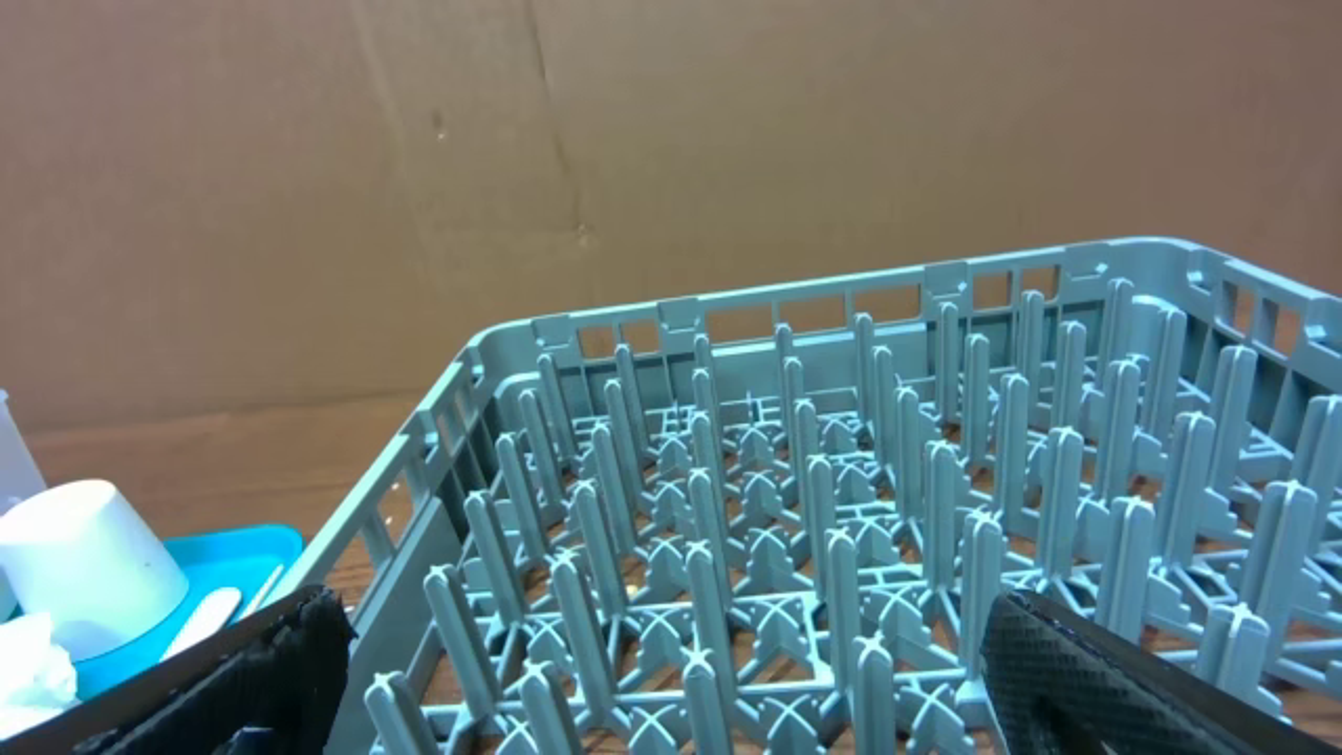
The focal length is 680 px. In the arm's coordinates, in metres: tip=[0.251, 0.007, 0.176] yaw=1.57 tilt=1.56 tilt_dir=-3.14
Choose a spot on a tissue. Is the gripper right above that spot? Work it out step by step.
Tissue: at (34, 661)
Spot straight below the gripper: below the picture
Error right in the picture ~ -0.338 m
Error up in the picture ~ 0.166 m
Picture right, in the arm's axes = (cos(yaw), sin(yaw)) = (cos(1.57), sin(1.57)) = (0.001, 1.000)
Picture up, in the arm's axes = (-sin(yaw), cos(yaw)) = (-1.000, 0.001)
Move = error right * picture right + error up * picture up = -0.338 * (0.001, 1.000) + 0.166 * (-1.000, 0.001) = (-0.166, -0.338) m
Target = tip + move = (0.251, 0.007) + (-0.166, -0.338) = (0.085, -0.331) m
Length of the move = sqrt((-0.166)**2 + (-0.338)**2) = 0.377 m
Lined up (within 0.02 m)? 0.377 >= 0.02, so no
